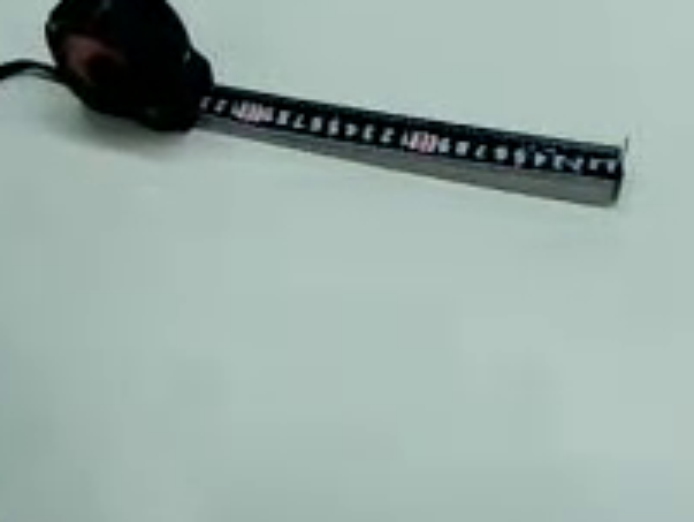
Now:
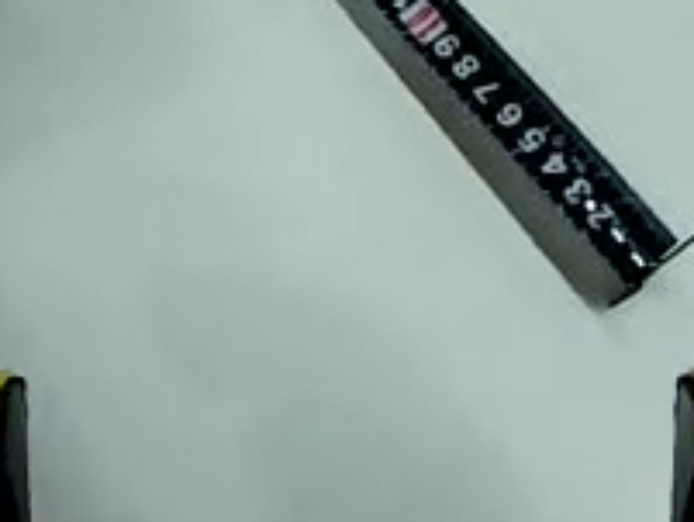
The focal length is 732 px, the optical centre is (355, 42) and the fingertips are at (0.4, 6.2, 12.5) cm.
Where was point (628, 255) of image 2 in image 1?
[606, 169]
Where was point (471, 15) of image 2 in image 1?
[446, 122]
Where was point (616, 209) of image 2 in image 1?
[583, 156]
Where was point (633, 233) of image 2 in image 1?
[599, 159]
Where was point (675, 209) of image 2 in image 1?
[607, 142]
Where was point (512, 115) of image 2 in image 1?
[502, 152]
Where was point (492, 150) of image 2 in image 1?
[504, 173]
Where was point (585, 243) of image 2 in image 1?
[582, 179]
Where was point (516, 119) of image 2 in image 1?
[505, 153]
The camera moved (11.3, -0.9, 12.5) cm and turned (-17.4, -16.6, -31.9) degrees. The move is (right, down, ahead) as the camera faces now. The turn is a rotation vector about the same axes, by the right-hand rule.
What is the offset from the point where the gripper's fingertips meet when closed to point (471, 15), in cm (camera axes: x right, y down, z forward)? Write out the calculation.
Same point in image 1: (446, 122)
Lens distortion: small
Without the rotation = (446, 122) rotated by (17.4, 16.6, 31.9) degrees = (667, 7)
Disparity in x = 667 - 471 = 196 px
Pixels from centre = 667 - 355 = 312 px
Depth = (focal length * move right - pixels from centre * move ahead) / disparity = (732 * 11.3 - 312 * 12.5) / 196 = (8271.6 - 3900) / 196 = 4371.6 / 196 = 22.3 cm
Right of the camera = (x - centre x) * depth / focal length = (471 - 355) * 22.3 / 732 = 3.5 cm
Down from the camera = (y - centre y) * depth / focal length = (15 - 42) * 22.3 / 732 = -0.8 cm
From the fingertips = (right, down, depth) - fingertips = (3.5, -0.8, 22.3) - (0.4, 6.2, 12.5) = (3.1, -7.0, 9.8) cm
Between the fingers? no
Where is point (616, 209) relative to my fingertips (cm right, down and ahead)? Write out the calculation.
Same point in image 1: (583, 156)
Lens distortion: large, but it has little effect on this depth
Without the rotation = (583, 156) rotated by (17.4, 16.6, 31.9) degrees = (778, 119)
Disparity in x = 778 - 616 = 162 px
Pixels from centre = 778 - 355 = 423 px
Depth = (focal length * move right - pixels from centre * move ahead) / disparity = (732 * 11.3 - 423 * 12.5) / 162 = (8271.6 - 5287.5) / 162 = 2984.1 / 162 = 18.4 cm
Right of the camera: about 7.0 cm
Down from the camera: about 4.5 cm
From the fingertips = (right, down, depth) - fingertips = (7.0, 4.5, 18.4) - (0.4, 6.2, 12.5) = (6.6, -1.7, 5.9) cm
Between the fingers? no
